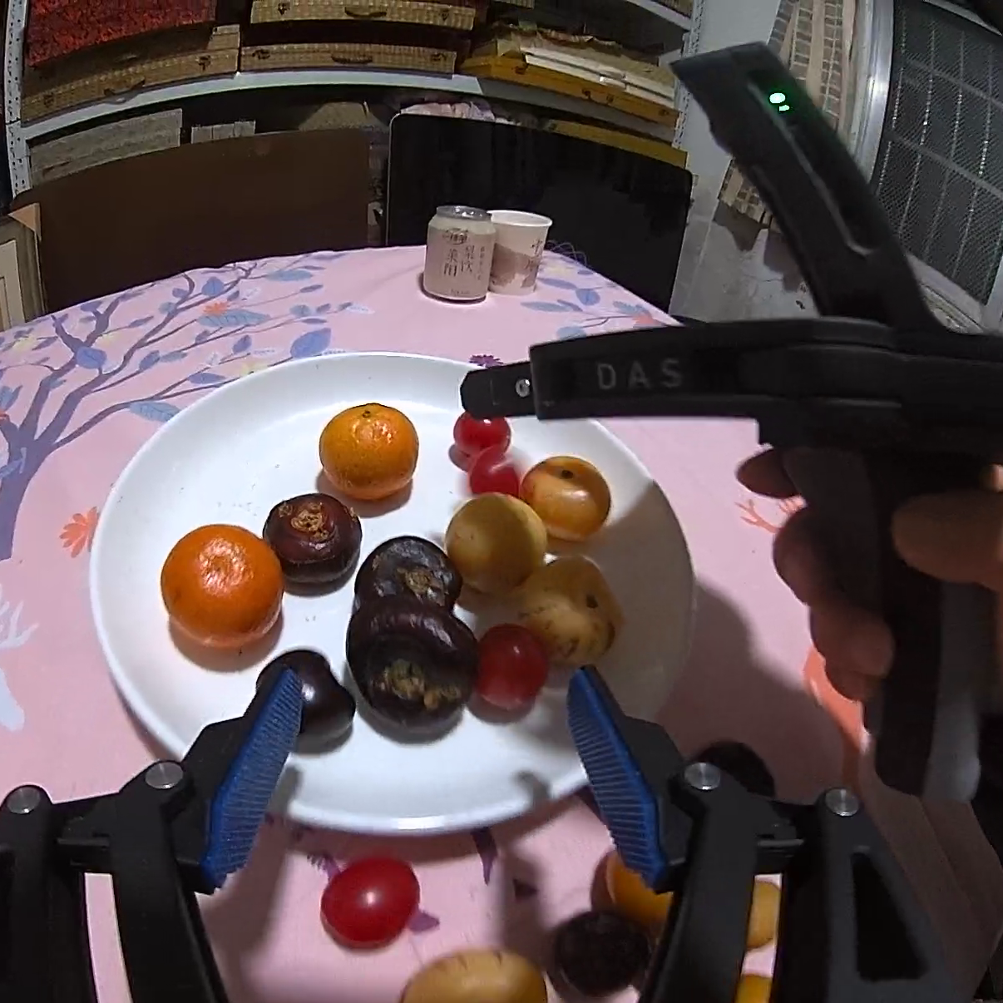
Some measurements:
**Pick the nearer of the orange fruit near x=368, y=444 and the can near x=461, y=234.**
the orange fruit

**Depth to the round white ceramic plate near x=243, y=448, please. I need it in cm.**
approx. 25.6 cm

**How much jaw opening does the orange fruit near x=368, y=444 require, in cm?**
approx. 4.5 cm

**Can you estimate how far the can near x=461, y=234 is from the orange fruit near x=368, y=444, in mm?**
approx. 310 mm

